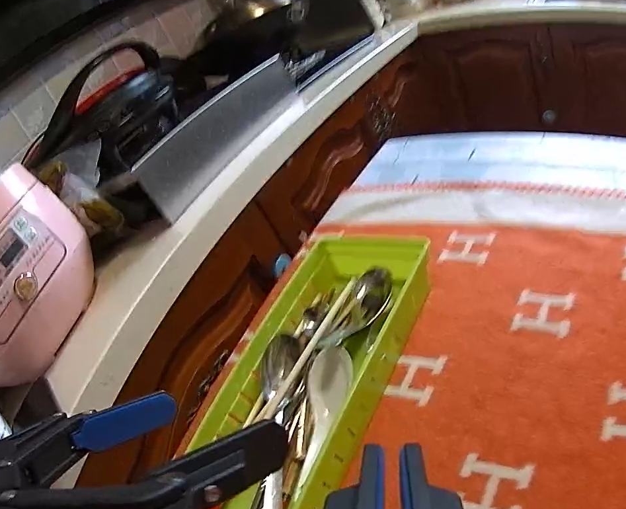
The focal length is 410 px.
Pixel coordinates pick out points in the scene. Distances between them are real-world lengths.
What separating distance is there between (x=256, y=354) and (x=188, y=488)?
24.3cm

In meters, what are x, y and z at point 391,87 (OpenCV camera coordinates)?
(0.163, -0.398, 0.882)

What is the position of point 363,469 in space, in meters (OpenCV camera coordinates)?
(0.012, 0.056, 0.095)

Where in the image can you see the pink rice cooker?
[25, 285]

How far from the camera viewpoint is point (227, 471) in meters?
0.10

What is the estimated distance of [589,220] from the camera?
327 millimetres

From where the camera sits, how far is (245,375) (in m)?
0.32

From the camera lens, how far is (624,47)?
2.359 ft

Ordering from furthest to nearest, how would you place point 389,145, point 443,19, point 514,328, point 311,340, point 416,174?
point 443,19 > point 389,145 > point 416,174 > point 311,340 > point 514,328

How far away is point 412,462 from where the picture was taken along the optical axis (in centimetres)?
9.7

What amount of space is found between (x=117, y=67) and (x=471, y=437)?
1.06 meters

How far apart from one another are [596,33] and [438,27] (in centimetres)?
42.1

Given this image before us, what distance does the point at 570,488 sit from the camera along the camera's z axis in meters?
0.17

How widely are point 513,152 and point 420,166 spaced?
0.13 m

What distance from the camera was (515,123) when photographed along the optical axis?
105.1 cm

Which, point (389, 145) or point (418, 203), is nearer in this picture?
point (418, 203)

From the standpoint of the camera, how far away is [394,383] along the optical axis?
0.954ft

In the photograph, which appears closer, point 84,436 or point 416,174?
point 84,436

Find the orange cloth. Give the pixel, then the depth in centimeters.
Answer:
[620,358], 21.8 centimeters
